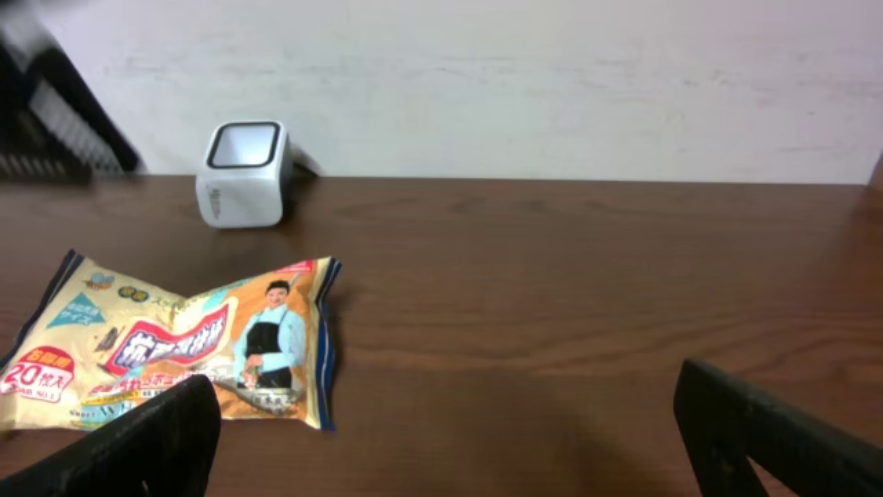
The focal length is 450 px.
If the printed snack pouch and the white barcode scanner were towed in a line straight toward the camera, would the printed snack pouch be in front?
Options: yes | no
yes
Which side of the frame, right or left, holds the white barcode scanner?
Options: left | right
left
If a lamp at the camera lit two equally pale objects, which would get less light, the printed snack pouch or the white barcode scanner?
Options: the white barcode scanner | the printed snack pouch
the white barcode scanner
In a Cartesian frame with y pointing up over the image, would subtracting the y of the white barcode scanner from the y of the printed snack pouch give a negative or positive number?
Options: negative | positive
negative
